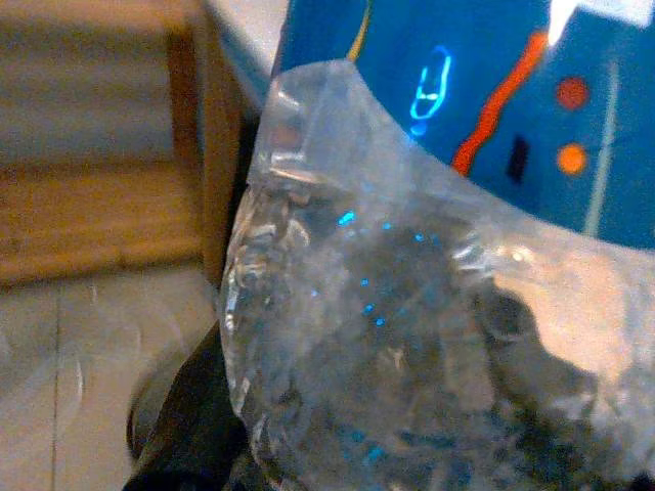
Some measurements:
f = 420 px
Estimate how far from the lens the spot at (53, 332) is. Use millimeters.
About 820 millimeters.
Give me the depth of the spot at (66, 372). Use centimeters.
About 77 centimeters.
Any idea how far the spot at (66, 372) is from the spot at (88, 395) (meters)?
About 0.07 meters.
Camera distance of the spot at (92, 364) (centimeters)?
About 78 centimeters.
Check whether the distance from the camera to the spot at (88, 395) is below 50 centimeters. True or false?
False.
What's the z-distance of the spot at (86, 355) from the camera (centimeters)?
About 80 centimeters.
